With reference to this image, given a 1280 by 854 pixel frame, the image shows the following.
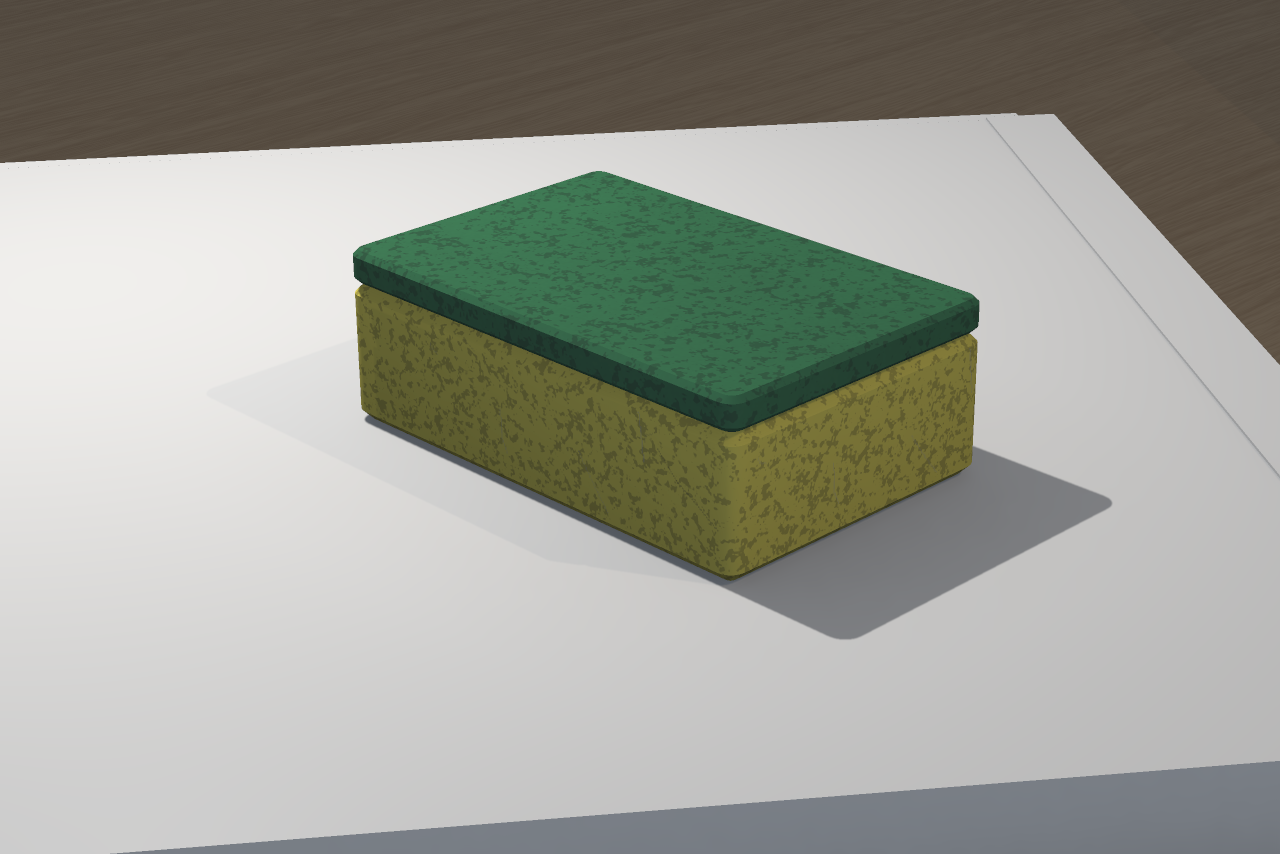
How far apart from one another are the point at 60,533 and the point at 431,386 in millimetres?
66

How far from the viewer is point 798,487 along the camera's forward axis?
16.23 inches

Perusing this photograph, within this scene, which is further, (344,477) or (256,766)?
(344,477)

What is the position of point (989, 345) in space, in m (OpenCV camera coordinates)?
(0.065, -0.015, 0.496)

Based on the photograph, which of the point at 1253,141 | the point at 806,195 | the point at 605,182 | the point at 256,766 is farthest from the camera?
the point at 1253,141

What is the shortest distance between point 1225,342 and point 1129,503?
0.07 m

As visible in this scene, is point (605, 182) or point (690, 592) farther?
point (605, 182)

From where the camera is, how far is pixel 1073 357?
49.0 cm

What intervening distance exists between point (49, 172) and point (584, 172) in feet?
0.39

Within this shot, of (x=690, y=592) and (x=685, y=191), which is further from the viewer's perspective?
(x=685, y=191)

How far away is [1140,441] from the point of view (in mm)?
456

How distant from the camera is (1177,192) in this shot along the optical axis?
6.124 ft

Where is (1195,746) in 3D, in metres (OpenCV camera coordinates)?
(0.076, 0.044, 0.365)

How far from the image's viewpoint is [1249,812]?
36.5 cm

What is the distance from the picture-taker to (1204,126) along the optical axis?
2.00 m

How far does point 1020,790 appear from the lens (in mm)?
358

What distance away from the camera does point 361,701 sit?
37.8cm

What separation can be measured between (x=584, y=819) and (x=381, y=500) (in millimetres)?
102

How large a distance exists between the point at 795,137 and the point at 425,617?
0.782 ft

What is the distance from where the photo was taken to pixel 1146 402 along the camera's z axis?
471 mm

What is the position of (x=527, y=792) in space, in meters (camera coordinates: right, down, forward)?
(-0.015, 0.049, 0.356)

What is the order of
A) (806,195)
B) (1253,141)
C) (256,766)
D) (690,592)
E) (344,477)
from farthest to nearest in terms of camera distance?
(1253,141), (806,195), (344,477), (690,592), (256,766)

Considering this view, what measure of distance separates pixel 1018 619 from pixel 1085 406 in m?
0.08
